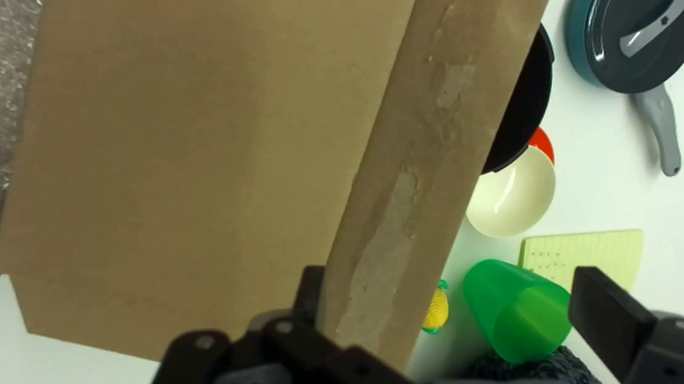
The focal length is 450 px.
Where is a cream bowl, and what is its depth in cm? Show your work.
Pixel: (511, 194)
Opposite edges: (470, 222), (554, 173)
Size in the image = √((554 − 470)² + (222 − 173)²) = 97 px
Real size ≈ 8.1 cm
Distance from the camera = focal length × real size ÷ size in the image = 450 × 8.1 ÷ 97 = 37.6 cm
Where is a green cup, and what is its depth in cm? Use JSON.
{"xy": [515, 310], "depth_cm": 39.9}
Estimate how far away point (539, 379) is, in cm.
36.2
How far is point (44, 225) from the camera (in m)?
0.226
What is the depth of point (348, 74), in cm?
22.6
